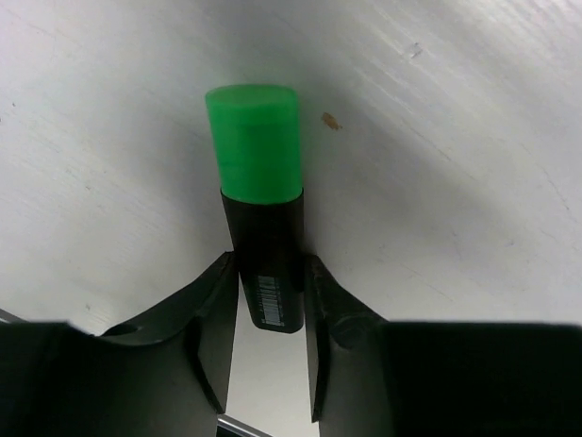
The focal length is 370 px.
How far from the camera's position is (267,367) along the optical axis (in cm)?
20.6

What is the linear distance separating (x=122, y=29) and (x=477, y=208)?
0.409 ft

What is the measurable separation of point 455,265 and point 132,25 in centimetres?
13.6

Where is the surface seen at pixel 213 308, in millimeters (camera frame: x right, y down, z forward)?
(-19, 22, 89)

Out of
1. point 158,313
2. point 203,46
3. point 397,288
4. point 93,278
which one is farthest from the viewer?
point 93,278

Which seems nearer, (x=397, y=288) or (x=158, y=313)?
(x=158, y=313)

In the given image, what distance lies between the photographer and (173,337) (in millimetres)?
67

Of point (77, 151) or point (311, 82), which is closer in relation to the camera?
point (311, 82)

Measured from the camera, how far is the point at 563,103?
101mm

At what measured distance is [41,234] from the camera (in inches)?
6.56

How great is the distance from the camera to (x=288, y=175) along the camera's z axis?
11.4cm

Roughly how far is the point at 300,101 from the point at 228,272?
58 mm

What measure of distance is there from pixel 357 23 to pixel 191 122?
5.9 cm

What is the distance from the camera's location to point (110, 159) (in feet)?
0.443

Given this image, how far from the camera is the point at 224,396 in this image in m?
0.101

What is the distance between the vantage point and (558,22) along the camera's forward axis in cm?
9.0

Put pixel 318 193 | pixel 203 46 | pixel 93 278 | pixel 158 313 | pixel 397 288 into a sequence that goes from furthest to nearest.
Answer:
pixel 93 278 > pixel 397 288 > pixel 318 193 > pixel 203 46 > pixel 158 313

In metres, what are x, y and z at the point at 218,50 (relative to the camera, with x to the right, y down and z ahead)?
(-0.021, -0.048, 0.106)

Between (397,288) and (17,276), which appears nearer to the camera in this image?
(397,288)

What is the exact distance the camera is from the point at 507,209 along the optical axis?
0.123 metres

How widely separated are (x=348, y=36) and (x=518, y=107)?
2.02 inches

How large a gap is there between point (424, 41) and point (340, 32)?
2.2cm

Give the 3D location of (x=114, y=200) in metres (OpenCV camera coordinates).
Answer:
(-0.071, -0.007, 0.147)
